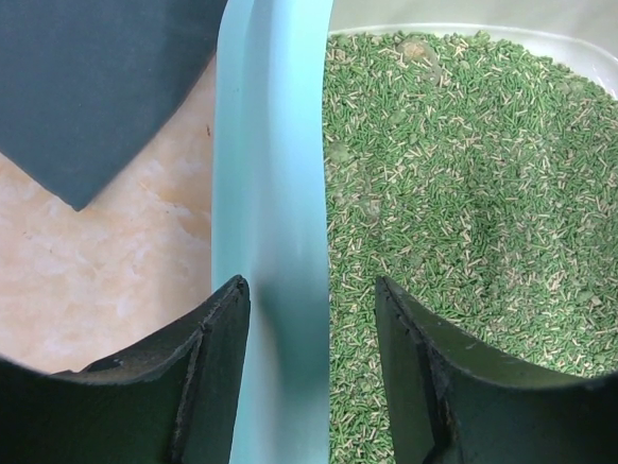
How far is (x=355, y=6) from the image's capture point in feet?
0.855

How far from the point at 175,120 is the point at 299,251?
19.8 centimetres

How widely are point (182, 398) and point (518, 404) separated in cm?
5.5

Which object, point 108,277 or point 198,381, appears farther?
point 108,277

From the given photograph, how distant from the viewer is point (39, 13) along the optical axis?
248 millimetres

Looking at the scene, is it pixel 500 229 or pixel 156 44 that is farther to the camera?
pixel 500 229

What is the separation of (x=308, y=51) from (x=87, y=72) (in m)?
0.189

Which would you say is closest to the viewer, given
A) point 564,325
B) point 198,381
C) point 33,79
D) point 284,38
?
point 198,381

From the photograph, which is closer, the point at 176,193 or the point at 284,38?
the point at 284,38

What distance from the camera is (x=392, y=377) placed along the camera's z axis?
116 millimetres

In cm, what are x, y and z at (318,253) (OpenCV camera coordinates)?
(0.3, 0.6, 12.2)

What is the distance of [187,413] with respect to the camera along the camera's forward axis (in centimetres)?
7.6

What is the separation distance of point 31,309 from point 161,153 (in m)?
0.131

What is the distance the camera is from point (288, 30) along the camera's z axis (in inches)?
4.85

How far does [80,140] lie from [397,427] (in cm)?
24.2

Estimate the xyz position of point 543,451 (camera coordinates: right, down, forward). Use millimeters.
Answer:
(27, 26, 48)

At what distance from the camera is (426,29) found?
11.31 inches

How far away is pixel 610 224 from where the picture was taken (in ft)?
1.011

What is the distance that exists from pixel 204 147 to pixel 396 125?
132mm

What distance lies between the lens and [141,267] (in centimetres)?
27.4

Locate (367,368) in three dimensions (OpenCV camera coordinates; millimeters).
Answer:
(37, 87, 261)

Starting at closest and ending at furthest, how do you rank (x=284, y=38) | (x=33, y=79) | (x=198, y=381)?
(x=198, y=381)
(x=284, y=38)
(x=33, y=79)

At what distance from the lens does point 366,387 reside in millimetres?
259
